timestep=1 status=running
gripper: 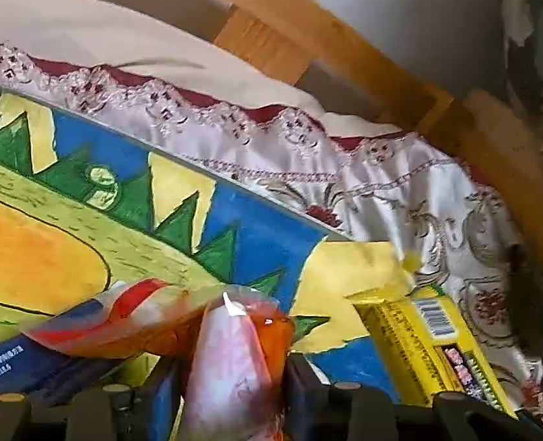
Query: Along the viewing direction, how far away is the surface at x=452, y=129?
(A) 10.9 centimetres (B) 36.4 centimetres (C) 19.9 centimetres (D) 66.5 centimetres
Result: (D) 66.5 centimetres
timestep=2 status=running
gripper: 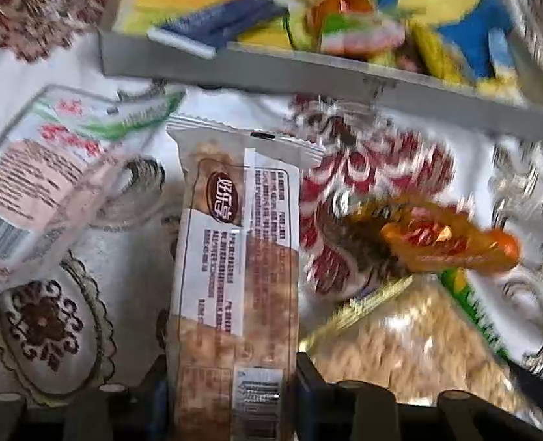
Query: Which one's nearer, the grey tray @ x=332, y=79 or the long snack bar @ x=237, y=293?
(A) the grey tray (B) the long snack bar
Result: (B) the long snack bar
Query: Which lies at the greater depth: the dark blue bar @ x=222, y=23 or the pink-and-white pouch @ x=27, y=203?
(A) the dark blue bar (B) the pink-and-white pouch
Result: (A) the dark blue bar
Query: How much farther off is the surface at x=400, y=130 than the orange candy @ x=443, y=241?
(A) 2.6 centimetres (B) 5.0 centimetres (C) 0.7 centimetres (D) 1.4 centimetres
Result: (B) 5.0 centimetres
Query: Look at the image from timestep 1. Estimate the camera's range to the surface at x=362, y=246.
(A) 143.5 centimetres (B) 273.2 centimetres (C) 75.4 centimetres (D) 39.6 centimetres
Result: (D) 39.6 centimetres
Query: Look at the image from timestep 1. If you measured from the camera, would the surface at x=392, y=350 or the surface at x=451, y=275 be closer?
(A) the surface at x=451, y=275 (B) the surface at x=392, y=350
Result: (B) the surface at x=392, y=350
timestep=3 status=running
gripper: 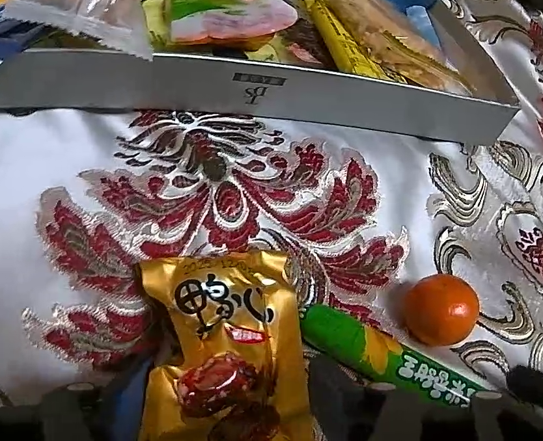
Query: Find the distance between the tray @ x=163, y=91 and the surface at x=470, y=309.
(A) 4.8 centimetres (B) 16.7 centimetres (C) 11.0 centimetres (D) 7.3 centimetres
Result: (B) 16.7 centimetres
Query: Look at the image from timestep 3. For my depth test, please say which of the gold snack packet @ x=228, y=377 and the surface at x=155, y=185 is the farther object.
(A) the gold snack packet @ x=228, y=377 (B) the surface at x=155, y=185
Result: (B) the surface at x=155, y=185
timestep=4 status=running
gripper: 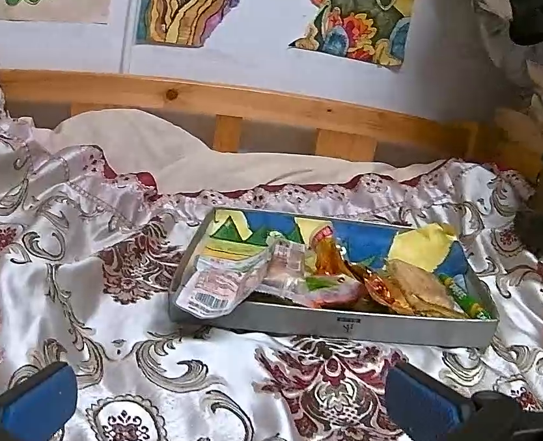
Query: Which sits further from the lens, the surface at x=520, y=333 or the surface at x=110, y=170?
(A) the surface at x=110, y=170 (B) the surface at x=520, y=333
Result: (A) the surface at x=110, y=170
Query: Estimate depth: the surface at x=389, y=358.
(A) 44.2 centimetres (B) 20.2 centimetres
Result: (A) 44.2 centimetres
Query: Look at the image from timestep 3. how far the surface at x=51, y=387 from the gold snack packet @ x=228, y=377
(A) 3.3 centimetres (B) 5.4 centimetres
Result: (B) 5.4 centimetres
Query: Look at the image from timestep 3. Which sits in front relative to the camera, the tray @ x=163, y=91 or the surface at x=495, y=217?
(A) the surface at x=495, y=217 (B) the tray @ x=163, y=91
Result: (B) the tray @ x=163, y=91
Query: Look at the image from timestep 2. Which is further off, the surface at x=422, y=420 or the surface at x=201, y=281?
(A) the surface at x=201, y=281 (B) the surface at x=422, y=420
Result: (A) the surface at x=201, y=281
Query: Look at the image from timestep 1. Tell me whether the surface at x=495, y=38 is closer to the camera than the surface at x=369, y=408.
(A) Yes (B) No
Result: (B) No
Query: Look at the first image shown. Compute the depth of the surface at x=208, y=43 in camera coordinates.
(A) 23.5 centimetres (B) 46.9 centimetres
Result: (B) 46.9 centimetres
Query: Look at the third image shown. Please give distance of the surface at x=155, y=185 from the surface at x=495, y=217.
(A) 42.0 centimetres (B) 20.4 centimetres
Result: (B) 20.4 centimetres
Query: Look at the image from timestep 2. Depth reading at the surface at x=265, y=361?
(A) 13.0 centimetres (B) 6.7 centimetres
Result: (A) 13.0 centimetres
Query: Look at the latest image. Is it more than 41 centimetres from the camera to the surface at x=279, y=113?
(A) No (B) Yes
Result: (B) Yes
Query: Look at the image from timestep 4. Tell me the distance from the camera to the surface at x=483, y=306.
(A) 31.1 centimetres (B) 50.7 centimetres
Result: (B) 50.7 centimetres
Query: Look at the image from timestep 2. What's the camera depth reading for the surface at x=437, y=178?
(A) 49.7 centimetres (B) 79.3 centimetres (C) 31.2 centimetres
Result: (C) 31.2 centimetres
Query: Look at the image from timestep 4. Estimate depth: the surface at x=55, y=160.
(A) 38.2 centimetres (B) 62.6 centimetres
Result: (B) 62.6 centimetres
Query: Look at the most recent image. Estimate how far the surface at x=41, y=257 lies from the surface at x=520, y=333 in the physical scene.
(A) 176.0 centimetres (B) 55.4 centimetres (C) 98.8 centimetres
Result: (B) 55.4 centimetres
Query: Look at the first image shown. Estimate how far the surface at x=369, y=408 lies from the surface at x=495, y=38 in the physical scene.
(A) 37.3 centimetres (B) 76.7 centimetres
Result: (B) 76.7 centimetres
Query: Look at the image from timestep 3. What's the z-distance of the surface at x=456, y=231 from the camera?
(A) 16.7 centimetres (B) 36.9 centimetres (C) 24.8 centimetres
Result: (C) 24.8 centimetres
